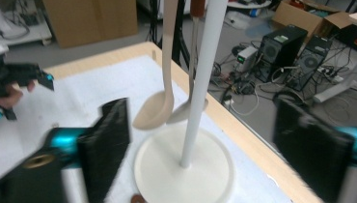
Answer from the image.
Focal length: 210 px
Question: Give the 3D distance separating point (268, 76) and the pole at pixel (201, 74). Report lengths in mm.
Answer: Estimated: 1555 millimetres.

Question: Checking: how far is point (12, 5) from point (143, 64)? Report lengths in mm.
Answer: About 2140 millimetres, straight-line.

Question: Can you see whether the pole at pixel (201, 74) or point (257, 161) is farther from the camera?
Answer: Point (257, 161) is farther.

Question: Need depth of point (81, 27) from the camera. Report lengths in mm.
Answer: Around 1803 millimetres.

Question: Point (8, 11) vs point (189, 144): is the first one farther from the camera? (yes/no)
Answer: Yes.

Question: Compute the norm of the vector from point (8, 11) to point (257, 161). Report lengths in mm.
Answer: That's roughly 2627 millimetres.

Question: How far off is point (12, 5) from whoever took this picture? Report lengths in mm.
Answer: 2021 millimetres.

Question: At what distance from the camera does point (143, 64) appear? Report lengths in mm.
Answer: Looks like 695 millimetres.

